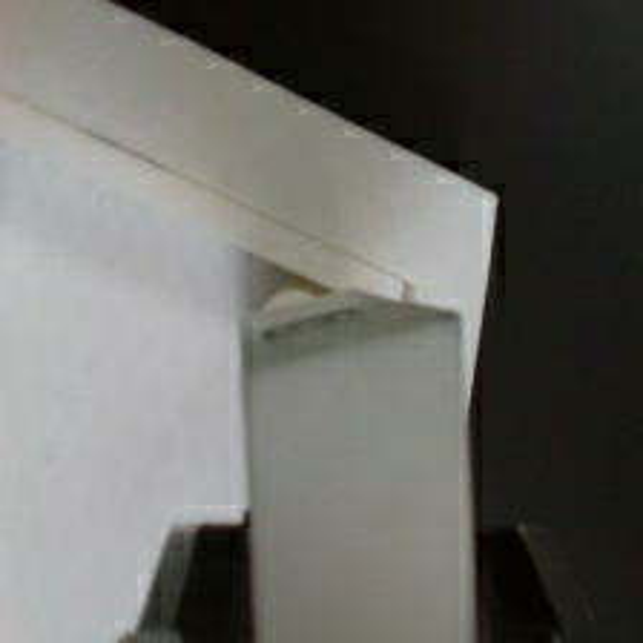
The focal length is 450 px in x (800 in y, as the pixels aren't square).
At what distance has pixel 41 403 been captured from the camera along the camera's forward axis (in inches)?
5.83

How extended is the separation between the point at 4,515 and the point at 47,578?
18 millimetres

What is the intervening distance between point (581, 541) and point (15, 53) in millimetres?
200

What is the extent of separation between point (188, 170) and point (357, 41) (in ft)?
0.210

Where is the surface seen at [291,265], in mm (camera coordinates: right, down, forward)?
(-10, -8, 127)

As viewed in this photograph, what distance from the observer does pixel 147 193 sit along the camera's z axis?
123 mm

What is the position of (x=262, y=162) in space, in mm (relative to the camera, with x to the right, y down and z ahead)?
(-18, -24, 125)

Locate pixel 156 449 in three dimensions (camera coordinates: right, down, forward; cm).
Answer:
(-5.7, 2.5, 15.1)

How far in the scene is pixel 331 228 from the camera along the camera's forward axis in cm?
12.7

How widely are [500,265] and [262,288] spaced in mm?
83

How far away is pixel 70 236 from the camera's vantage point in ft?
0.483

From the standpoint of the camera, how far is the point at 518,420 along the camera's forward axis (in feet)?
0.532

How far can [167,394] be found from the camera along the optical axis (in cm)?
15.1

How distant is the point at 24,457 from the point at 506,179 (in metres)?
0.170

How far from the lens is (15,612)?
5.89 inches

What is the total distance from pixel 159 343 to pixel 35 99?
5.3 centimetres

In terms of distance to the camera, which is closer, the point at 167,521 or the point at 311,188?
the point at 311,188

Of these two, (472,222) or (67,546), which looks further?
(67,546)

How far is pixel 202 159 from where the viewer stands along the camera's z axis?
0.407 ft

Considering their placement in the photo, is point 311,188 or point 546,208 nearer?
point 311,188

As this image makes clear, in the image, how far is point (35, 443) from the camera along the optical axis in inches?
5.84
